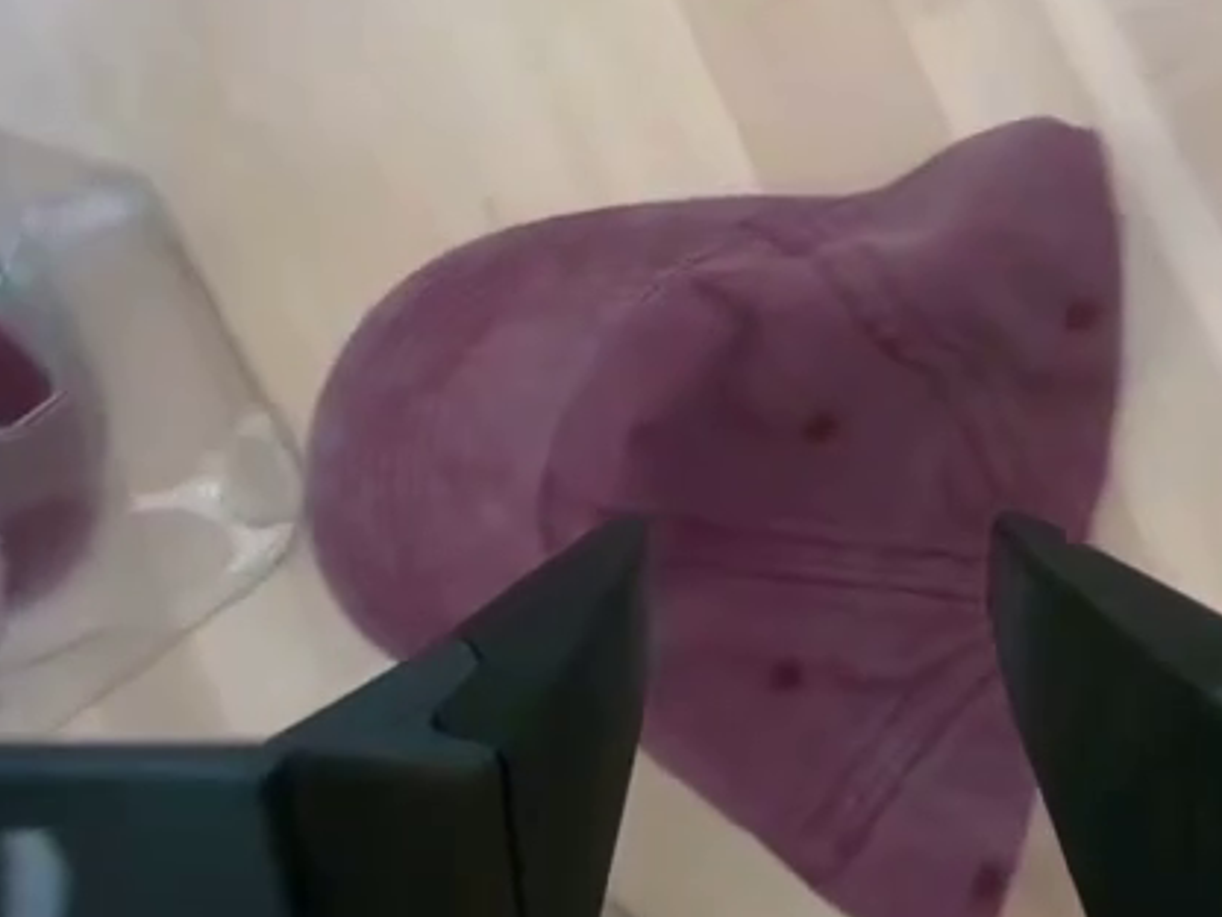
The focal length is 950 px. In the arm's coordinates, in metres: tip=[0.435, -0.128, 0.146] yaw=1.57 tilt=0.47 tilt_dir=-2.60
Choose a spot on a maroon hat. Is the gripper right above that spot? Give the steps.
Maroon hat: pixel (791, 371)
Spot straight below the gripper: (903, 506)
Offset right in the picture ≈ -0.022 m
Offset up in the picture ≈ 0.031 m
Picture right, in the arm's axes = (cos(yaw), sin(yaw)) = (cos(1.57), sin(1.57)) = (0.001, 1.000)
Picture up, in the arm's axes = (-sin(yaw), cos(yaw)) = (-1.000, 0.001)
Move = offset right * picture right + offset up * picture up = -0.022 * (0.001, 1.000) + 0.031 * (-1.000, 0.001) = (-0.031, -0.022) m
Target = tip + move = (0.435, -0.128) + (-0.031, -0.022) = (0.404, -0.150) m
Length of the move = sqrt((-0.031)^2 + (-0.022)^2) = 0.038 m
Lined up (within 0.02 m)? 0.038 >= 0.02, so no
